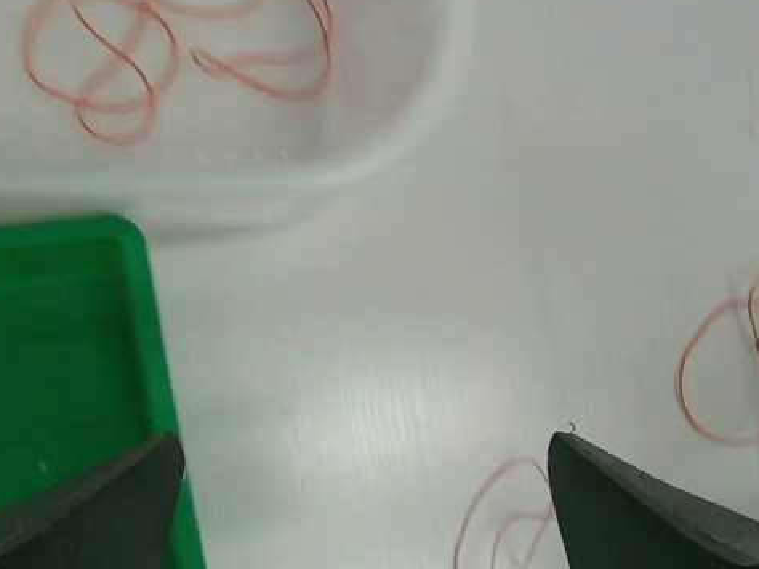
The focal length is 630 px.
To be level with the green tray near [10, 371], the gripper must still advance 14.7 cm.
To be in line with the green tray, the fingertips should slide 18.8 cm to the left.
